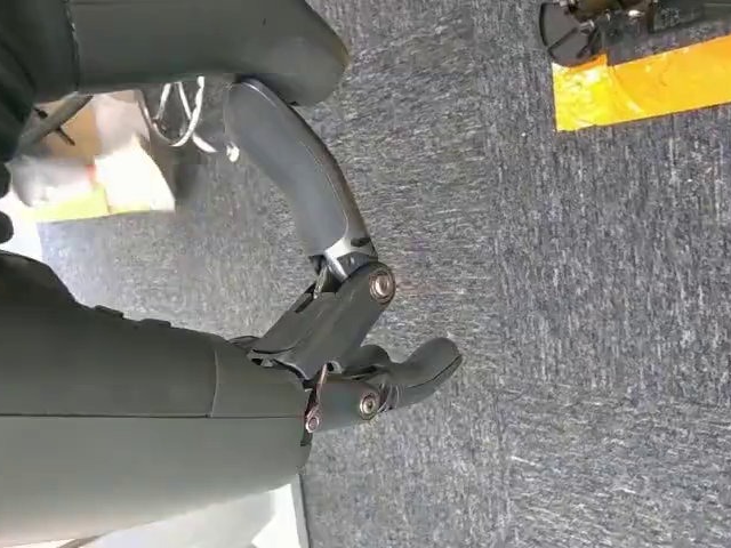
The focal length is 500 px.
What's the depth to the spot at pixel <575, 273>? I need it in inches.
Around 23.2 inches
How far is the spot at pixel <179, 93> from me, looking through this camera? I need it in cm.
Around 105.9 centimetres
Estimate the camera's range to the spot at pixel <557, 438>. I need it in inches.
Around 25.4 inches
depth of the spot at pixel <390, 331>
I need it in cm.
Around 81.8 centimetres
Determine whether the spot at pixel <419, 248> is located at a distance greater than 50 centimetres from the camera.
Yep
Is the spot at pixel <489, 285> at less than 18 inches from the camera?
Nope
